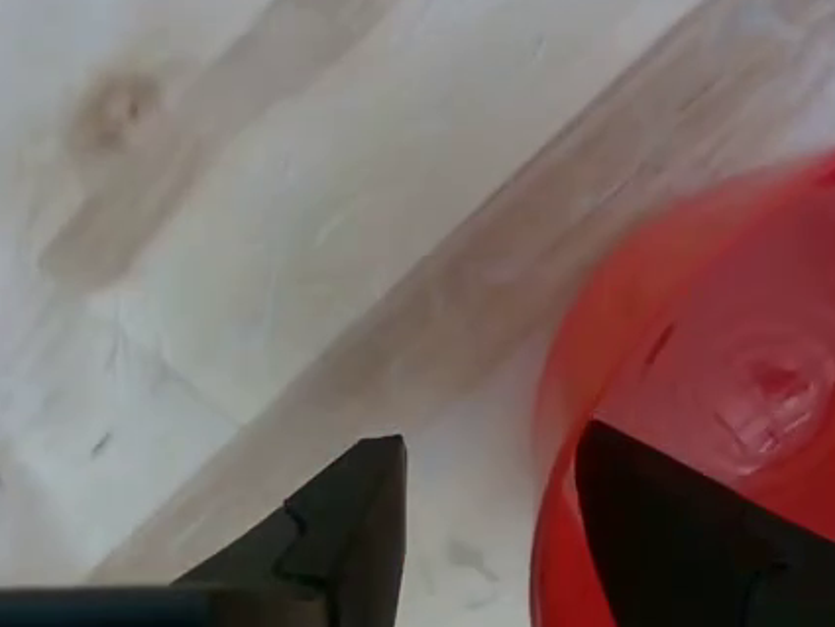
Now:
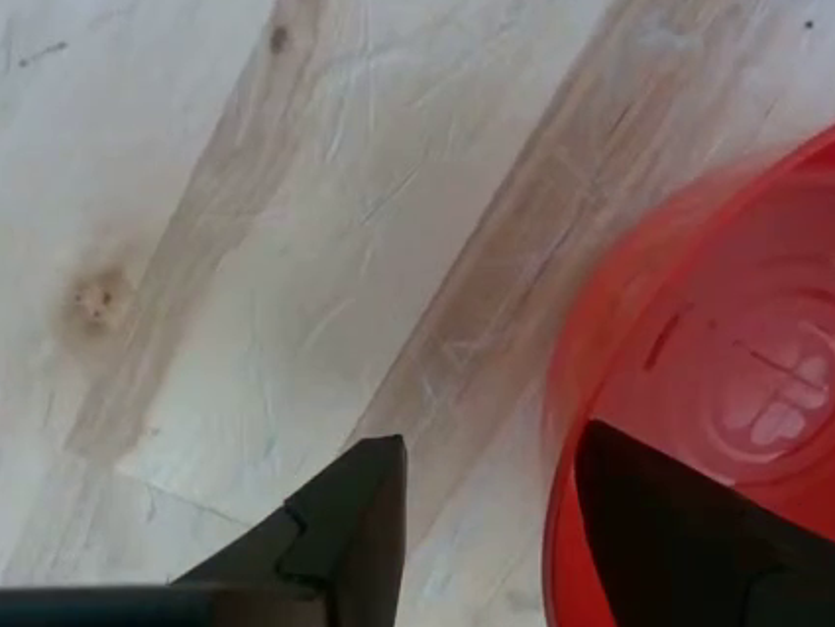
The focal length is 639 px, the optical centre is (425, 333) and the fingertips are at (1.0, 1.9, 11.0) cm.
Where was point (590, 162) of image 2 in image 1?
[664, 123]
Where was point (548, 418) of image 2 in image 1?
[549, 384]
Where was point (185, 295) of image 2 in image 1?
[218, 134]
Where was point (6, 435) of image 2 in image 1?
out of view
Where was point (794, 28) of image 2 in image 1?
out of view
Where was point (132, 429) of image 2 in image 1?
[117, 264]
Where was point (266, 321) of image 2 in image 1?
[293, 188]
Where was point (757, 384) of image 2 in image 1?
[751, 394]
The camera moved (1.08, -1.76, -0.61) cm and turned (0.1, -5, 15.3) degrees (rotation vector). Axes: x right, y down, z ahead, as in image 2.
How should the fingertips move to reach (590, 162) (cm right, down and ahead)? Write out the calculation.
Match in image 1: (664, 123)
Lens distortion: small
Corrected for the turn = (664, 123) rotated by (-0.1, 5, -15.3) degrees = (662, 52)
Parallax in y = 52 - 162 = -110 px
Pixels from centre = 52 - 333 = -281 px
Depth = (focal length * move down - pixels from centre * move ahead) / parallax = (639 * (-1.76) - (-281) * (-0.61)) / (-110) = (-1124.64 - 171.41) / (-110) = -1296.05 / (-110) = 11.8 cm
Right of the camera = (x - centre x) * depth / focal length = (590 - 425) * 11.8 / 639 = 3.0 cm
Down from the camera = (y - centre y) * depth / focal length = (162 - 333) * 11.8 / 639 = -3.2 cm
Offset = (right, down, depth) - fingertips = (3.0, -3.2, 11.8) - (1.0, 1.9, 11.0) = (2.0, -5.1, 0.8) cm
Between the fingers? no
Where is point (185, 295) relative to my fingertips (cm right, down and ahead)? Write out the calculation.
Match in image 1: (218, 134)
Lens distortion: small
Corrected for the turn = (218, 134) rotated by (-0.1, 5, -15.3) degrees = (234, 193)
Parallax in y = 193 - 295 = -102 px
Pixels from centre = 193 - 333 = -140 px
Depth = (focal length * move down - pixels from centre * move ahead) / parallax = (639 * (-1.76) - (-140) * (-0.61)) / (-102) = (-1124.64 - 85.4) / (-102) = -1210.04 / (-102) = 11.9 cm
Right of the camera = (x - centre x) * depth / focal length = (185 - 425) * 11.9 / 639 = -4.5 cm
Down from the camera = (y - centre y) * depth / focal length = (295 - 333) * 11.9 / 639 = -0.7 cm
Offset = (right, down, depth) - fingertips = (-4.5, -0.7, 11.9) - (1.0, 1.9, 11.0) = (-5.5, -2.6, 0.9) cm
Between the fingers? no
